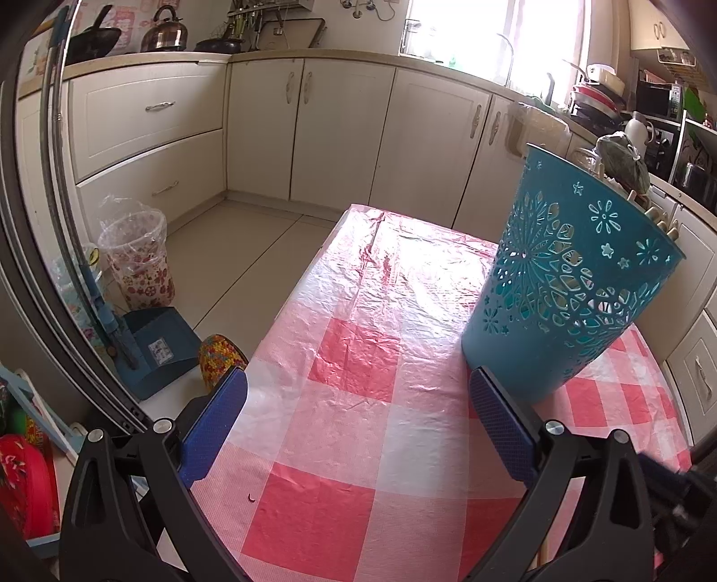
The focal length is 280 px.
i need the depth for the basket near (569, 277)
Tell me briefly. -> The basket near (569, 277) has a depth from the camera of 10.9 cm.
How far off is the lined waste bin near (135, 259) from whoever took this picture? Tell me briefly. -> From the viewpoint of this photo, the lined waste bin near (135, 259) is 53.8 cm away.
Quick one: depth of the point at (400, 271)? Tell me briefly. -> From where the picture was taken, the point at (400, 271) is about 26.9 cm away.
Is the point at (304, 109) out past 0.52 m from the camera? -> Yes
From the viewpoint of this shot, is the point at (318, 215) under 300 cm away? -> Yes
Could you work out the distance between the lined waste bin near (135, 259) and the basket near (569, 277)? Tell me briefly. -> From the lined waste bin near (135, 259) to the basket near (569, 277) it is 80.5 cm.
